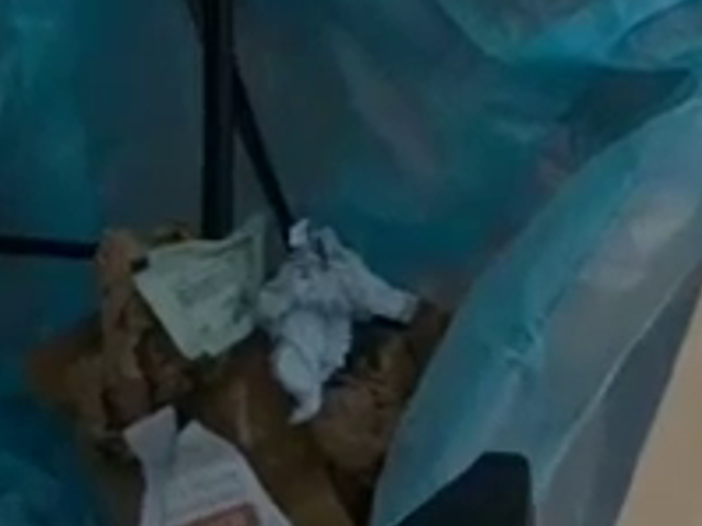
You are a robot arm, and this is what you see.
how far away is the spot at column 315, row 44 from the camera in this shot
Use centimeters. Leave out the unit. 33.9
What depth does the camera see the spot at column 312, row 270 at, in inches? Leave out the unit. 14.3
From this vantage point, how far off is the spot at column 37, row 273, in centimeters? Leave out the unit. 34.4
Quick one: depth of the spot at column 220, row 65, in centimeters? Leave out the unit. 35.1
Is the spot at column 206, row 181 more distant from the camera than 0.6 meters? no
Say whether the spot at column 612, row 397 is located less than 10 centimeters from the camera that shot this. no
